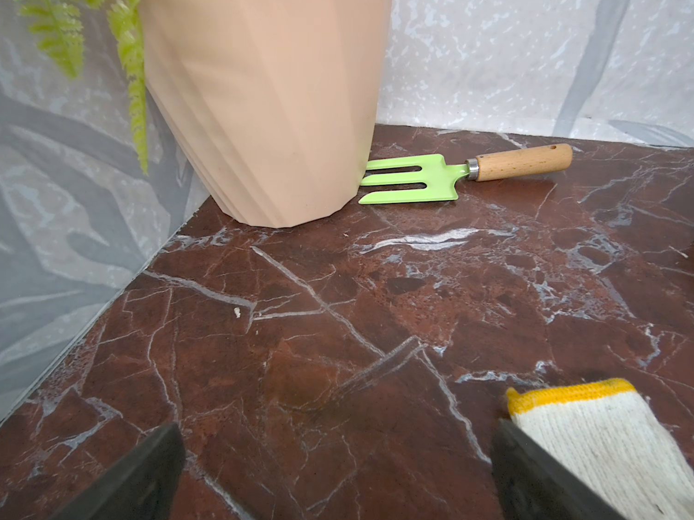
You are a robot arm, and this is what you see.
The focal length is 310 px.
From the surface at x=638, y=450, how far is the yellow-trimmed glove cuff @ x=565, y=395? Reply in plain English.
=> The direct distance between the surface at x=638, y=450 and the yellow-trimmed glove cuff @ x=565, y=395 works out to 3.4cm.
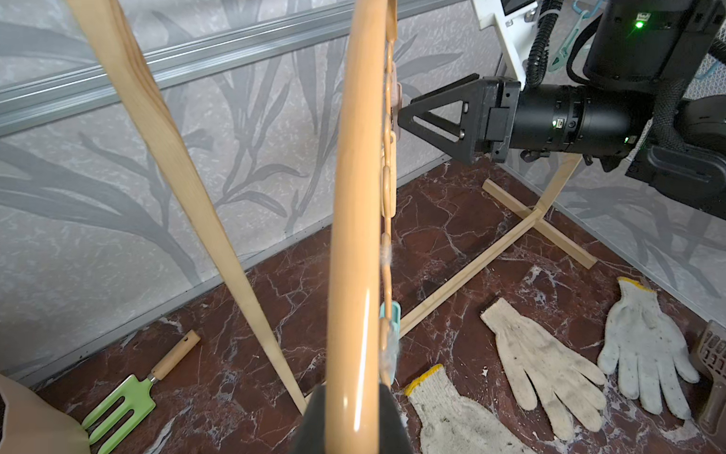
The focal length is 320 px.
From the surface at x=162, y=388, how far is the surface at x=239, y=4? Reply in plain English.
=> The direct distance between the surface at x=162, y=388 and the surface at x=239, y=4 works out to 53.8cm.
